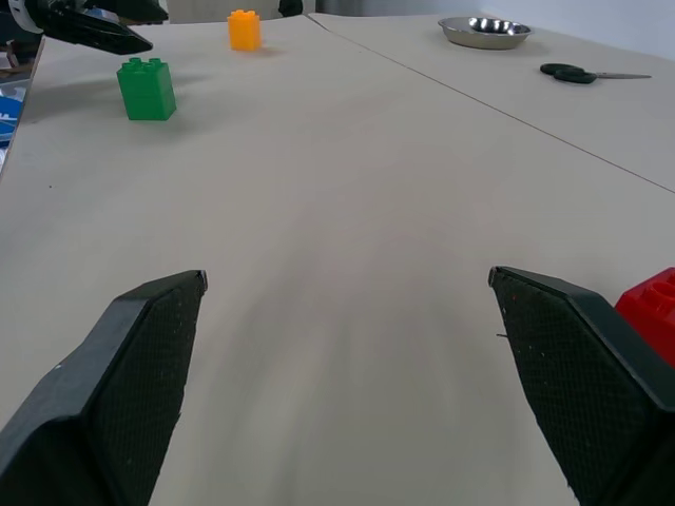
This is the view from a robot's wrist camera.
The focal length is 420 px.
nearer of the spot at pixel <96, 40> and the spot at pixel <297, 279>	the spot at pixel <297, 279>
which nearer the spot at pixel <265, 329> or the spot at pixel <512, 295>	the spot at pixel <512, 295>
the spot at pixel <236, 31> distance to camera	21.0 inches
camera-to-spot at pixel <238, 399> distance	6.1 inches
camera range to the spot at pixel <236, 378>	6.4 inches
